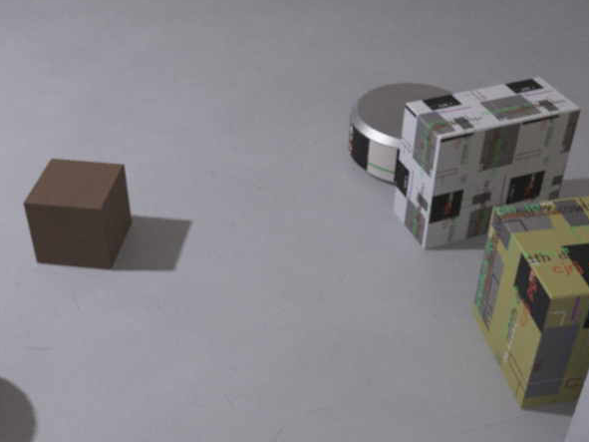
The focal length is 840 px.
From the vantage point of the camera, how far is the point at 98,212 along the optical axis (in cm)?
45.6

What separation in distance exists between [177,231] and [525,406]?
227mm

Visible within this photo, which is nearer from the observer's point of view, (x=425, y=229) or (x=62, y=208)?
(x=62, y=208)

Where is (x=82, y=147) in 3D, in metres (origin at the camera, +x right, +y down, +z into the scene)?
(-0.148, -0.051, 0.584)

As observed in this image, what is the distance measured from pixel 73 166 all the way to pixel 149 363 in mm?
133

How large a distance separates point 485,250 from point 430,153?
69mm

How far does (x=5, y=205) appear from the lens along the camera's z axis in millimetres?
530

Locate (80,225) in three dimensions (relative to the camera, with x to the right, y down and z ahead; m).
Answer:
(-0.119, 0.003, 0.464)

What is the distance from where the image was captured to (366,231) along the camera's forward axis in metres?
0.514

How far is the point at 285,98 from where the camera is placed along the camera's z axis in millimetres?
643

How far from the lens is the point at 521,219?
15.98 inches

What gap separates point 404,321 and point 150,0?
464 mm

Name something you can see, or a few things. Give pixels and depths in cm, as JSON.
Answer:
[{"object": "box", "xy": [480, 157], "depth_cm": 47.3}, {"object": "block", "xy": [79, 214], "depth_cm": 45.9}]

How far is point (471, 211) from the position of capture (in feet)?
1.630

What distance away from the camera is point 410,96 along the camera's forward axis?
0.577m

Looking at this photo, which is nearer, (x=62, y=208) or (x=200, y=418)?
(x=200, y=418)

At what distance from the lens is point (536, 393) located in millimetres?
401
